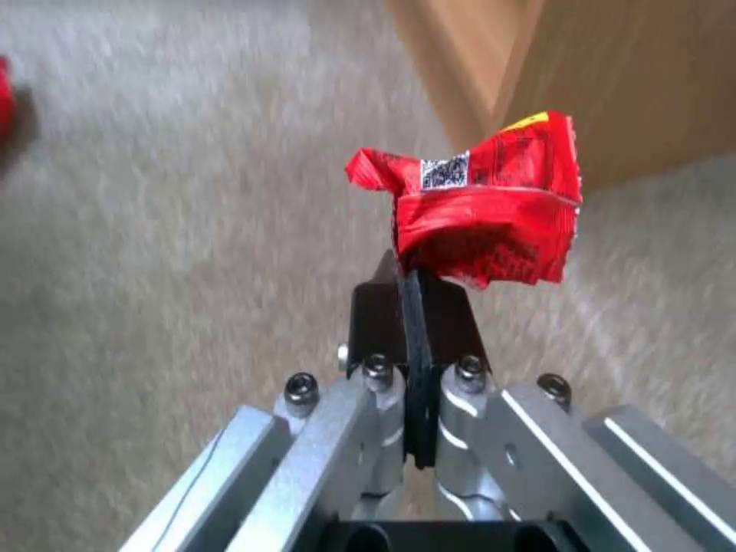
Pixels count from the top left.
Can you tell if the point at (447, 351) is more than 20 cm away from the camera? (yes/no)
No.
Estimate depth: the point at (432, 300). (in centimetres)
12.1 cm.
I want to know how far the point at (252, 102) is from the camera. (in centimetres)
36.4 cm.
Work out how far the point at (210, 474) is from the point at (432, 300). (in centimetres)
7.4 cm.
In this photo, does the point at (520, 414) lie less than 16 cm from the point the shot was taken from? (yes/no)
Yes.
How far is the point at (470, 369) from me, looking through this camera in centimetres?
9.7 cm.
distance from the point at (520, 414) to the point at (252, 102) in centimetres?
35.2 cm.
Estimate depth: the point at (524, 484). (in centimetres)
7.9 cm.
